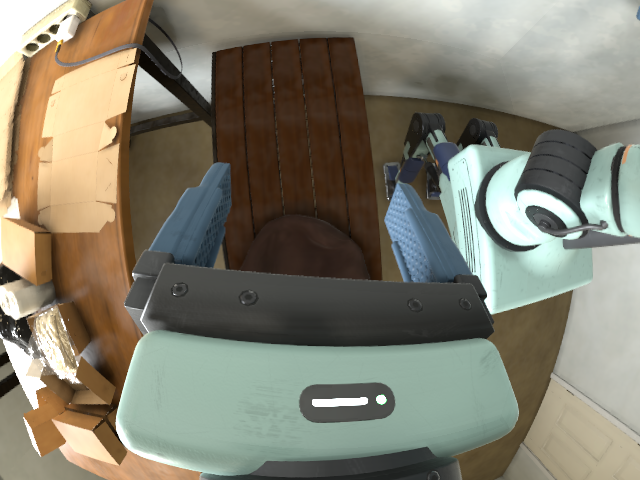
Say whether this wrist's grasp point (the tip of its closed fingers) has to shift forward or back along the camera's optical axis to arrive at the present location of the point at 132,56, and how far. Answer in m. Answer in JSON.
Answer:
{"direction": "forward", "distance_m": 0.130}

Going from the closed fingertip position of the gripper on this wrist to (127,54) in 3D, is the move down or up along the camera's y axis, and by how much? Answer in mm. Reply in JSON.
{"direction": "up", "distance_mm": 278}

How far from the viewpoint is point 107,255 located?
0.318 meters

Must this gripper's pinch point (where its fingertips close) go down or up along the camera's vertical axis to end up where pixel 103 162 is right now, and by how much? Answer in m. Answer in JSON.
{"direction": "up", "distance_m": 0.091}

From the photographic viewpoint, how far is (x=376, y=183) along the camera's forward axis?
108.0cm

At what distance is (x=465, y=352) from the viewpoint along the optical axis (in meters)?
0.056

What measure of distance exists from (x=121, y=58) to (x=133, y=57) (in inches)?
1.14

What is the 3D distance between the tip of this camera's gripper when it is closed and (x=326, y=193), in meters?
0.483

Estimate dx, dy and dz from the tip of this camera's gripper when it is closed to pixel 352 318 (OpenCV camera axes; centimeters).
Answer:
(1.2, 4.6, -9.0)

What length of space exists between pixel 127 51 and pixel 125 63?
0.085 feet

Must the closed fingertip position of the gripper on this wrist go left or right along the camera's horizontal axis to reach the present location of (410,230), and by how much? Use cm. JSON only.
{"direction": "right", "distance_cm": 4.9}

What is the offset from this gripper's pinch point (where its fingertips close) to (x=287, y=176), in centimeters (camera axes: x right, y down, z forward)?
(-7.3, -12.3, 46.5)

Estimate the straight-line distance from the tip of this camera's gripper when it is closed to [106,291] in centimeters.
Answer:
39.5

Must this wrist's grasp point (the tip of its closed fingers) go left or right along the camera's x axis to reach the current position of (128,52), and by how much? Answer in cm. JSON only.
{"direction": "left", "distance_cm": 31.2}

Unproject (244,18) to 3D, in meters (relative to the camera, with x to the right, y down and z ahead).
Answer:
(-0.185, -0.542, 0.473)

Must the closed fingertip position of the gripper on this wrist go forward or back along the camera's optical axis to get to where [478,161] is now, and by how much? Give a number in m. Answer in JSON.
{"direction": "forward", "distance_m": 0.234}

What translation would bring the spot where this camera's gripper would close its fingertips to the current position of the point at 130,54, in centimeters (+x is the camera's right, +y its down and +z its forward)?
(-30.6, -27.6, 12.8)

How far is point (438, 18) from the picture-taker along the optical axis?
18.42 inches

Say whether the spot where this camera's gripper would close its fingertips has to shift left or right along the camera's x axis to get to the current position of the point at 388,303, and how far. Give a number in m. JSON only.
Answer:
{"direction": "right", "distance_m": 0.022}

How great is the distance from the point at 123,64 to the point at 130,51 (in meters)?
0.026
